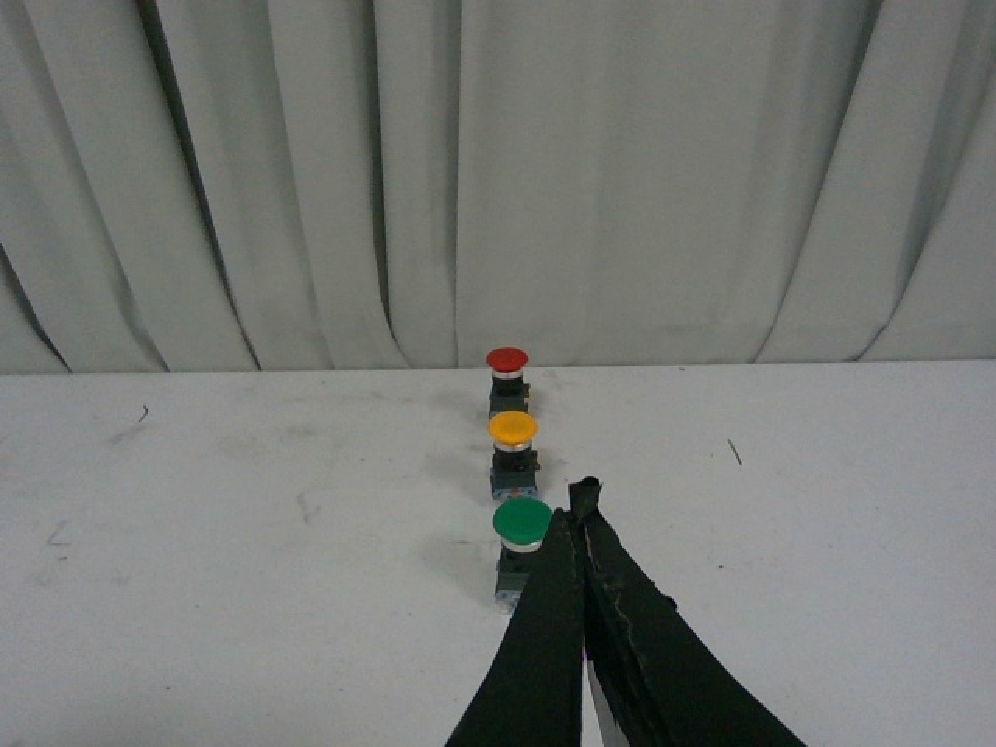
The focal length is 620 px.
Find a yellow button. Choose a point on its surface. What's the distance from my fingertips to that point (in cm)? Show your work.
Where the fingertips would meet: pixel (547, 520), depth ≈ 10.0 cm
Yellow button: pixel (514, 428), depth ≈ 47.1 cm
Ahead = object depth - fingertip depth = 47.1 - 10.0 = 37.1 cm
Right of the fingertips ≈ 0.4 cm
Down from the fingertips ≈ 1.4 cm
Straight-line distance = sqrt(ahead^2 + right^2 + down^2) = sqrt(37.1^2 + 0.4^2 + 1.4^2) = 37.1 cm
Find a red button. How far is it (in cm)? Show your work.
Pixel: (503, 358)
Edge pixels: (486, 360), (526, 360)
Apparent size = 526 - 486 = 40 px
Real size ≈ 3.7 cm
Depth = focal length * real size / apparent size = 620 * 3.7 / 40 = 57.4 cm
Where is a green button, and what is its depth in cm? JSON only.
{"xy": [520, 520], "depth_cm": 38.2}
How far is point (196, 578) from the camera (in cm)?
44.5
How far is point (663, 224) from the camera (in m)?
0.592
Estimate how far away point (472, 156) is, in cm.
54.8
